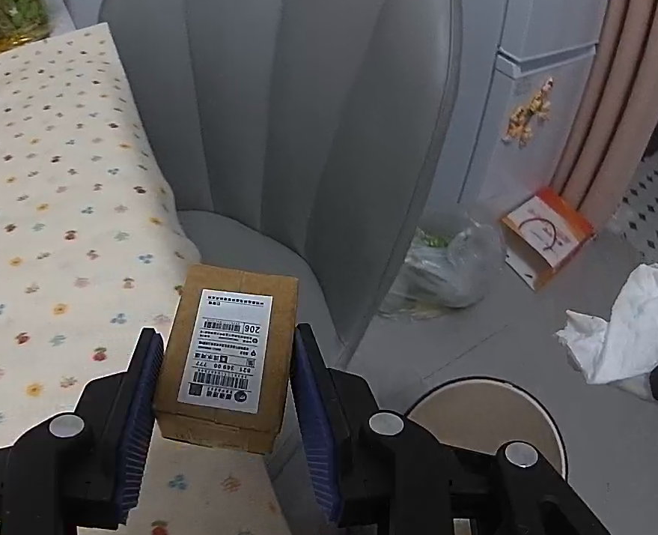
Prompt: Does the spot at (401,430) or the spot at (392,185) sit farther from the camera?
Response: The spot at (392,185)

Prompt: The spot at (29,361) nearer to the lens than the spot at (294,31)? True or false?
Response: True

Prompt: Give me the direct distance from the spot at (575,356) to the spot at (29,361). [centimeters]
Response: ~24.3 centimetres

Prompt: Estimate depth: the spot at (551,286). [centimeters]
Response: ~121.4 centimetres

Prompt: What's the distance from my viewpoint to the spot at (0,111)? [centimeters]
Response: ~32.6 centimetres

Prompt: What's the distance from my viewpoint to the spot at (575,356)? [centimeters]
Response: ~16.3 centimetres

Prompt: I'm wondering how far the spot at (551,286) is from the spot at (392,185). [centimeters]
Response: ~98.5 centimetres

